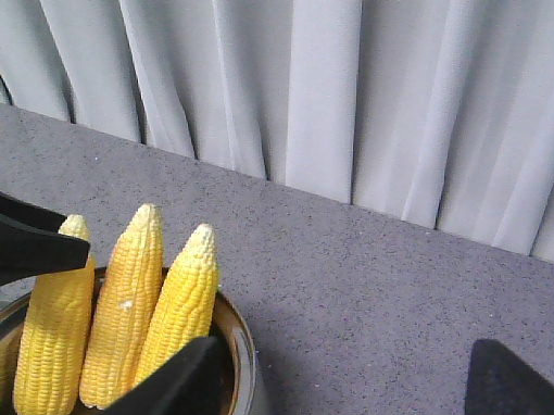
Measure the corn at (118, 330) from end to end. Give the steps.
True size ≈ 17.3 cm
Edges: (96, 405), (155, 206)
Size in pixels = √((155 - 96)² + (405 - 206)²) = 208 px
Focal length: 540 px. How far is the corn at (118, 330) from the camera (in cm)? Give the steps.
Depth = focal length · true size / size in pixels = 540 · 17.3 / 208 = 44.9 cm
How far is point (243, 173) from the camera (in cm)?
79.4
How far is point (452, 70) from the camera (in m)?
0.559
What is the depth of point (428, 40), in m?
0.575
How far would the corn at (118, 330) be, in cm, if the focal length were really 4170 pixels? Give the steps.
Depth = focal length · true size / size in pixels = 4170 · 17.3 / 208 = 346.8 cm
